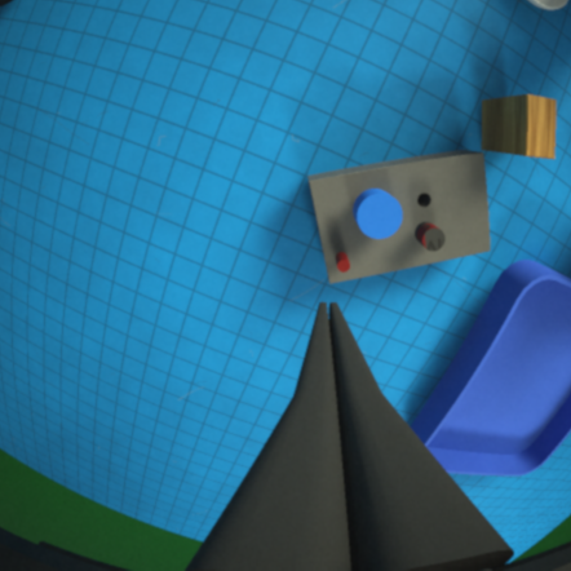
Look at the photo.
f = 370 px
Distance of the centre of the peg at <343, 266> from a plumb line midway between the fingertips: 15 millimetres
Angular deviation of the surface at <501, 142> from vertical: 0 degrees
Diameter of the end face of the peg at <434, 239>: 15 millimetres
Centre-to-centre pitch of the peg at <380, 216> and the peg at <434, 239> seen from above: 38 millimetres
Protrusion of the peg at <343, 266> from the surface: 15 millimetres
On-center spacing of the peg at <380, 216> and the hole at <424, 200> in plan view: 33 millimetres
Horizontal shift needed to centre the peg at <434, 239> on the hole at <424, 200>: 21 millimetres
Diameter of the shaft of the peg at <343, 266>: 8 millimetres
